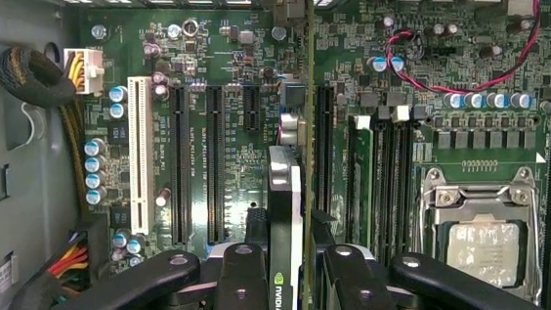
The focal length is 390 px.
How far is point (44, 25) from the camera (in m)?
0.19
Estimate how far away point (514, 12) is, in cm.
19.4
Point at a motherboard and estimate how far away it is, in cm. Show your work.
Position in the image: (440, 174)
Edge pixels: (86, 125), (549, 137)
Apparent size = √((549 - 86)² + (137 - 125)²) = 463 px
Actual size ≈ 27.1 cm
Depth = focal length × actual size / apparent size = 390 × 27.1 / 463 = 22.8 cm
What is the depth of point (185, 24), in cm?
21.5
